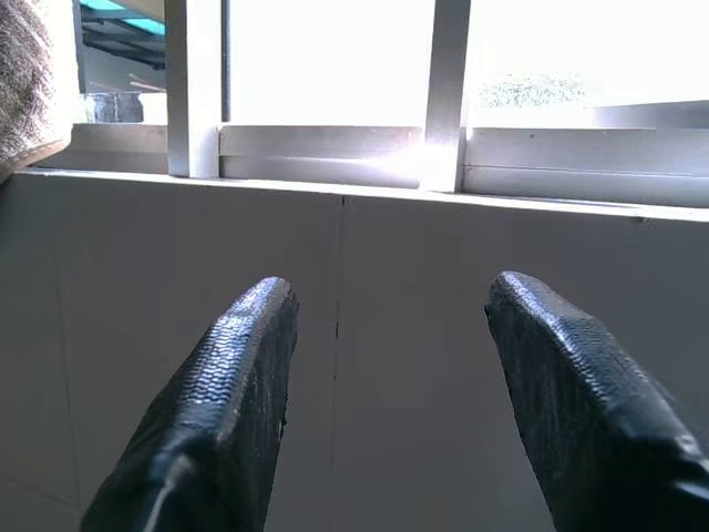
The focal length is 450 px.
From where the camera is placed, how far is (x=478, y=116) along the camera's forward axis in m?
0.267

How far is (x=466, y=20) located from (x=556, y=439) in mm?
215

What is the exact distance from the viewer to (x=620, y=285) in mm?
165

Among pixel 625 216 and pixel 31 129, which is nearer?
pixel 625 216

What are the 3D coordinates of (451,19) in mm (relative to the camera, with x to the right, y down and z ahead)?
(49, -121, 225)

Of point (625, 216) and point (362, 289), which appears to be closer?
point (625, 216)

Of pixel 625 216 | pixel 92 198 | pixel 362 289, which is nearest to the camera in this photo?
pixel 625 216

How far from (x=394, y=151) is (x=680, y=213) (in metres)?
0.152

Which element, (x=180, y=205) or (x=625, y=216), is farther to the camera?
(x=180, y=205)

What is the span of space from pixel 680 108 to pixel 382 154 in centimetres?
16.2

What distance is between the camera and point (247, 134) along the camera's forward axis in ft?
1.020

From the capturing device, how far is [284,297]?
9.1 centimetres

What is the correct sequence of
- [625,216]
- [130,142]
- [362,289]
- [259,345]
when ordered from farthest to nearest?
[130,142] > [362,289] > [625,216] > [259,345]

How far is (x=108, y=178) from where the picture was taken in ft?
0.851

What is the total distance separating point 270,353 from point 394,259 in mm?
128

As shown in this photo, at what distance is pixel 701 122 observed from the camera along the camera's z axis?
0.759 feet

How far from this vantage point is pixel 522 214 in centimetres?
17.6

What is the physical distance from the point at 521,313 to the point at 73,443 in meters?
0.346

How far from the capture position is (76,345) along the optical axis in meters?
0.296

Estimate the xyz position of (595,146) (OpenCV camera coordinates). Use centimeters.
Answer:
(12.6, -5.9, 23.3)

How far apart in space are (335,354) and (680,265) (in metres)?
0.145

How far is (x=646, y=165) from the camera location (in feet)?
0.736

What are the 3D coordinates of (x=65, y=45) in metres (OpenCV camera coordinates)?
(-0.199, -0.148, 0.310)
